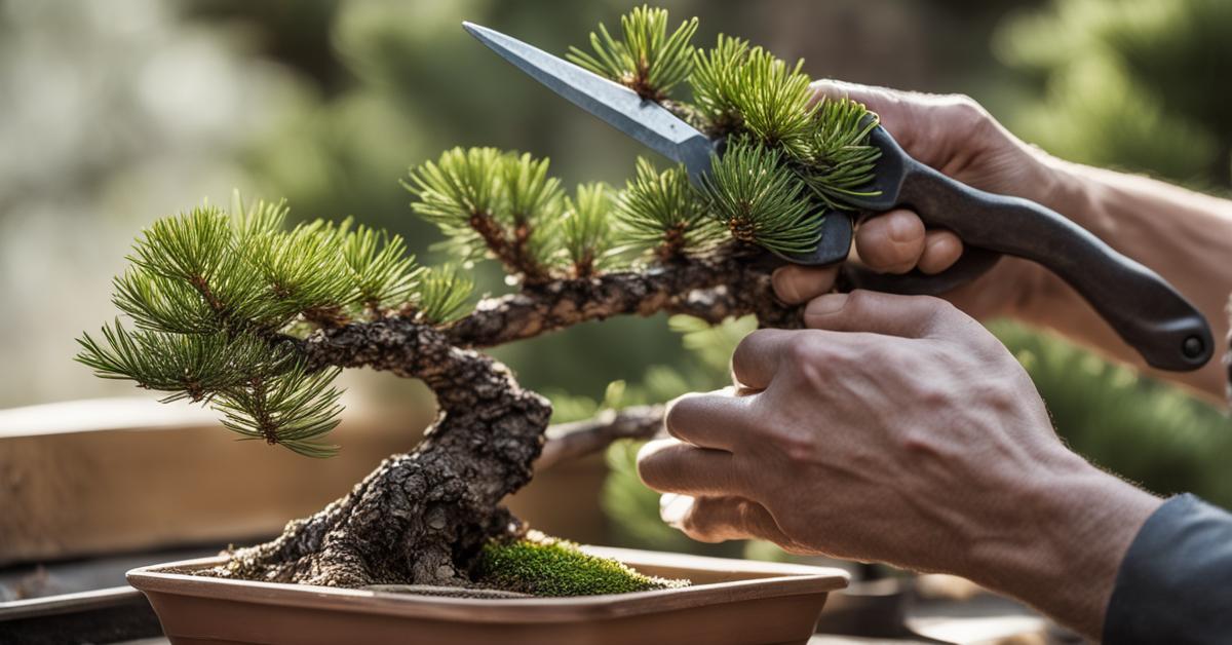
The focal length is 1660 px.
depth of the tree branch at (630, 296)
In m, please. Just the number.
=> 0.519
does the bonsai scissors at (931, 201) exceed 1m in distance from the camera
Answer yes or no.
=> no
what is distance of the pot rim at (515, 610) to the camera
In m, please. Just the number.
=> 0.397
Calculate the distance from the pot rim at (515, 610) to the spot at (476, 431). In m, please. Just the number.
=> 0.112
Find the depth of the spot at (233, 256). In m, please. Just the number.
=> 0.446
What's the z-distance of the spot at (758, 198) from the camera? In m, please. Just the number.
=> 0.475
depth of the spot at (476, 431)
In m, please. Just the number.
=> 0.501
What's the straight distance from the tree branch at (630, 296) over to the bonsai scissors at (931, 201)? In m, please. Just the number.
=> 0.097
